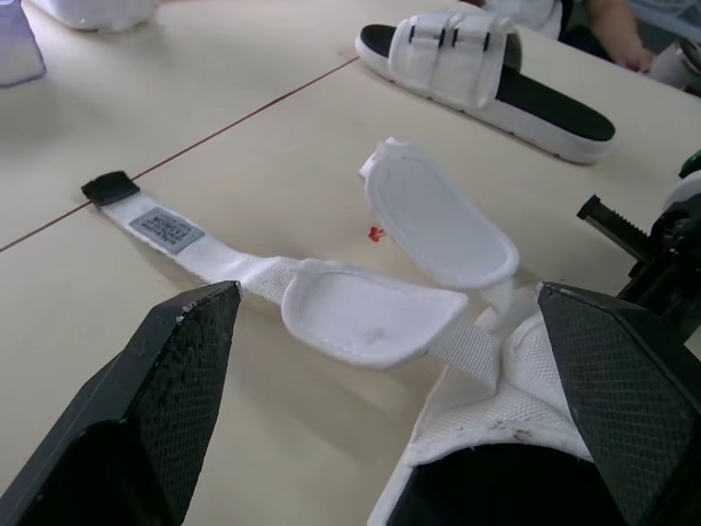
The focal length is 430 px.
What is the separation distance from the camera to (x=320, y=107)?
344mm

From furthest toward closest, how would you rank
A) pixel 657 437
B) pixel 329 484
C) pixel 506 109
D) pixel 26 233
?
pixel 506 109 > pixel 26 233 > pixel 329 484 > pixel 657 437

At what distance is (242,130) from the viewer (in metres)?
0.299

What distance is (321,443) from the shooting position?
0.518 feet

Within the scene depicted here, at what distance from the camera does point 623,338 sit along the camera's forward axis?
0.229 feet

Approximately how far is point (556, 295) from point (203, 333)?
2.95 inches

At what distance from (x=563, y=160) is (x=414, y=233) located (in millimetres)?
267

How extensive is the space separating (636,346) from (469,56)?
14.09 inches

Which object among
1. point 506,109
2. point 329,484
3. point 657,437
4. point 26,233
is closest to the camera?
point 657,437

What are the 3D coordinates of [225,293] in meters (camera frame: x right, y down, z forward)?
(-0.028, 0.006, 0.093)

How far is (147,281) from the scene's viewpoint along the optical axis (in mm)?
201

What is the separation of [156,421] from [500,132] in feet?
1.266

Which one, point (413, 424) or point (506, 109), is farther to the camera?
point (506, 109)

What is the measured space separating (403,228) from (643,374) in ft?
0.376

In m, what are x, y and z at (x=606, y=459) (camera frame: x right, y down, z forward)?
(0.044, 0.034, 0.074)

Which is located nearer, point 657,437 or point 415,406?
point 657,437

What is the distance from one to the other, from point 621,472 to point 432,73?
1.227 feet

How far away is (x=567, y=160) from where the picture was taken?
37.4 centimetres

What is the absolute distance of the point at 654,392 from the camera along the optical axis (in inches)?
2.44

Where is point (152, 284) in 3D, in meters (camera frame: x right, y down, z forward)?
(-0.093, 0.010, 0.200)

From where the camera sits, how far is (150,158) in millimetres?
259

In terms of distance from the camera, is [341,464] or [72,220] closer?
[341,464]

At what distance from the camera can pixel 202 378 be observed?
0.249ft
